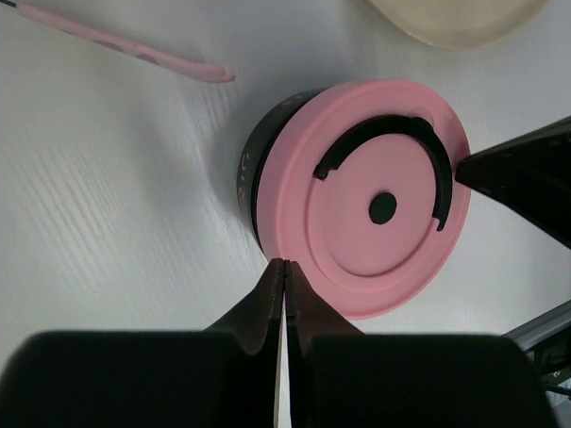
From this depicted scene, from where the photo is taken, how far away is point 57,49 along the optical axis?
18.1 centimetres

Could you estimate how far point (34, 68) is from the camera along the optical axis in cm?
18.1

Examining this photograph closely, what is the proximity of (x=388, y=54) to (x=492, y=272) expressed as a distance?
22.7cm

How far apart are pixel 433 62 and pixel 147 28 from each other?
18.5cm

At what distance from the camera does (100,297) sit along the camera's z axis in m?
0.22

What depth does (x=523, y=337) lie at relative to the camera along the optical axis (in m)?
0.39

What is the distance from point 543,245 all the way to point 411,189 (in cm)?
25.5

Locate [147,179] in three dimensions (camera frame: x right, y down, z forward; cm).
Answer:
(-7.9, -2.0, 21.3)

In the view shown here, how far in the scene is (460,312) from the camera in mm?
341

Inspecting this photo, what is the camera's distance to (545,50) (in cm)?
28.2

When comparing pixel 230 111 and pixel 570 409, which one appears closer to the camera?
pixel 230 111

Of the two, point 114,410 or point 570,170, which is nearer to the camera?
point 114,410

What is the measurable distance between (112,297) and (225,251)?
2.91 inches

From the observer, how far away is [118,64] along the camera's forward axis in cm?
19.2

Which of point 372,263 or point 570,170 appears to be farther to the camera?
point 372,263

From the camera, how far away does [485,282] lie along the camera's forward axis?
340mm

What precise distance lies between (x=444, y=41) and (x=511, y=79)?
81 millimetres

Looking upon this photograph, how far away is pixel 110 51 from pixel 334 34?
12.7 centimetres

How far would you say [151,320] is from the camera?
9.41 inches

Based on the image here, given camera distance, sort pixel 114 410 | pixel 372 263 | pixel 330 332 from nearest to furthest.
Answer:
pixel 114 410 < pixel 330 332 < pixel 372 263

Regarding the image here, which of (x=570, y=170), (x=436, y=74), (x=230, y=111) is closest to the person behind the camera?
(x=570, y=170)

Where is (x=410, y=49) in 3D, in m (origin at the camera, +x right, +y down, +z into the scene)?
(0.083, -0.110, 0.244)

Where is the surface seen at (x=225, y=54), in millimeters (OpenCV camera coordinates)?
(-34, -90, 208)
